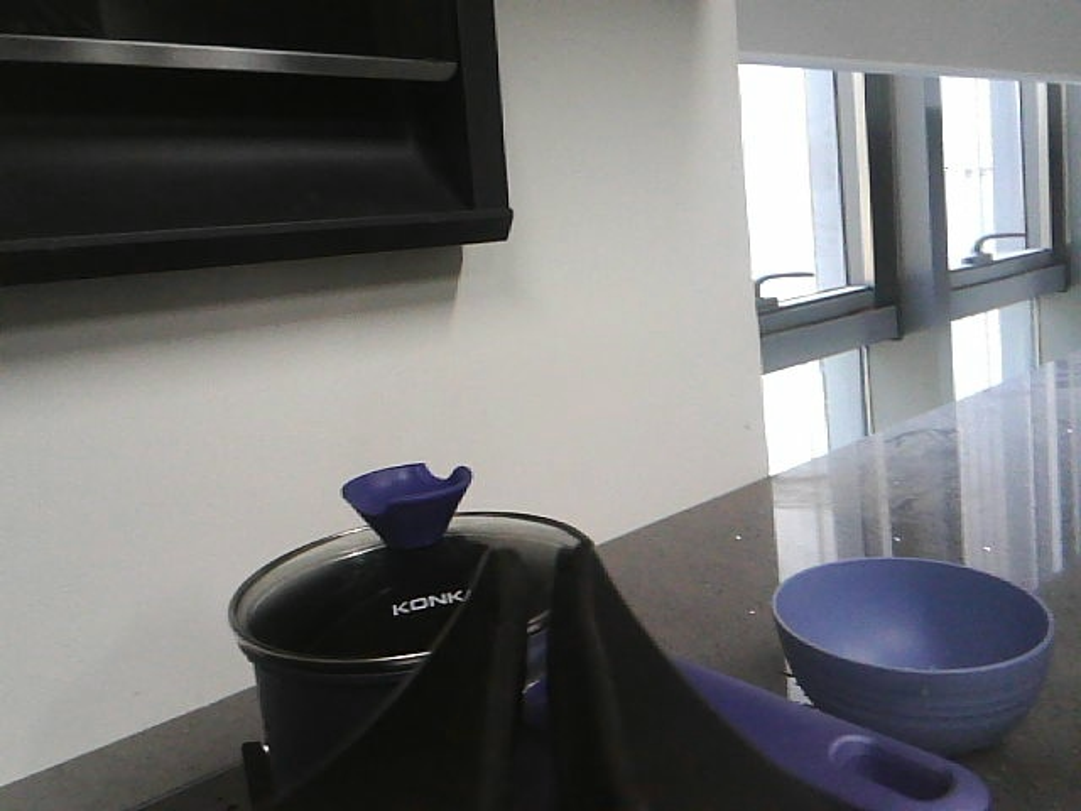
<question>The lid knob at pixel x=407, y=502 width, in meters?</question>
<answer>around 0.048 meters</answer>
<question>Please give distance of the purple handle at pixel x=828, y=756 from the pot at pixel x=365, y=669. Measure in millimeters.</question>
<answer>around 175 millimeters</answer>
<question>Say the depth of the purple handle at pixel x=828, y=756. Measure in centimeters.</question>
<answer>around 21.2 centimeters</answer>
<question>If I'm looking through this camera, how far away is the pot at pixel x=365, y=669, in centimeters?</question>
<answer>around 31.7 centimeters</answer>
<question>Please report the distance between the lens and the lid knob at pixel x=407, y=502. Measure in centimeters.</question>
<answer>around 38.0 centimeters</answer>
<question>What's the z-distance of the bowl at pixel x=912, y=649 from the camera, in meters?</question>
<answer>around 0.522 meters</answer>
